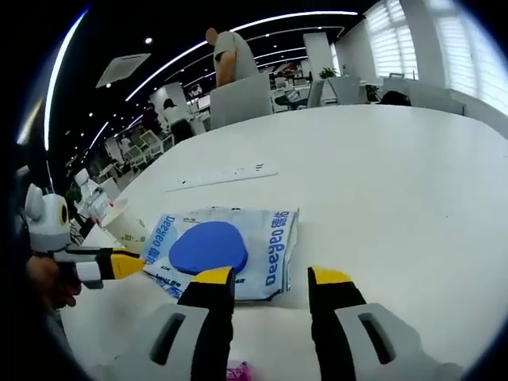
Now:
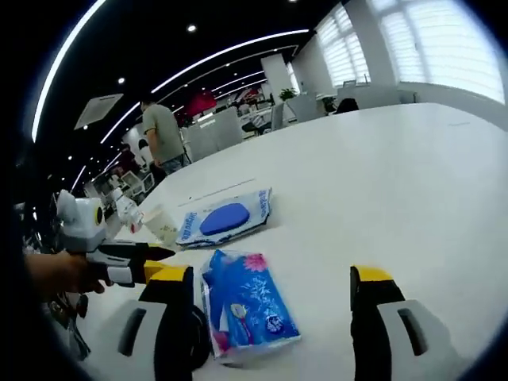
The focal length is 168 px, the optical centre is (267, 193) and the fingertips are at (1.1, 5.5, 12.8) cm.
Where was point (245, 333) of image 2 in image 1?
out of view
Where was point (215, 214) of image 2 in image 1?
[195, 235]
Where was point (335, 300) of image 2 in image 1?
out of view
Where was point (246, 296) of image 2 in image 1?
out of view
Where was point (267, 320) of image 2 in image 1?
out of view
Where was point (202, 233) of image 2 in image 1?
[170, 264]
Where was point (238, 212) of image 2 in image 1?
[230, 245]
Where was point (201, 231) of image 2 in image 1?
[169, 260]
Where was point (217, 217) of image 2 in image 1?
[197, 242]
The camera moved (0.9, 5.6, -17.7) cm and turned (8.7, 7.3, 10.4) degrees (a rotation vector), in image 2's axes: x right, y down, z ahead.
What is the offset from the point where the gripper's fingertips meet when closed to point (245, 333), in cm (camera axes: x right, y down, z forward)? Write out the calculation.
Same point in image 1: out of view, so can't triangulate
Depth ≈ 11.7 cm
Right of the camera ≈ -2.1 cm
Down from the camera ≈ 13.4 cm
From the fingertips = (right, down, depth) − fingertips = (-2.1, 13.4, 11.7) − (1.1, 5.5, 12.8) = (-3.2, 7.9, -1.1) cm
Between the fingers? no
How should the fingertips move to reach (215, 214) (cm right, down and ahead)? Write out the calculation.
Same point in image 1: (195, 235)
Lens distortion: small
With the camera's turn undone = (195, 235) rotated by (-8.7, -7.3, -10.4) degrees = (175, 284)
Shift in y = 284 − 214 = 70 px
Pixels from centre = 284 − 193 = 91 px
Depth = (focal length × move down − pixels from centre × move ahead) ÷ shift = (168 × 5.6 − 91 × (-17.7)) ÷ 70 = (940.8 − (-1610.7)) ÷ 70 = 2551.5 ÷ 70 = 36.5 cm
Right of the camera ≈ -11.7 cm
Down from the camera ≈ 4.9 cm
From the fingertips = (right, down, depth) − fingertips = (-11.7, 4.9, 36.5) − (1.1, 5.5, 12.8) = (-12.8, -0.6, 23.7) cm
Between the fingers? no
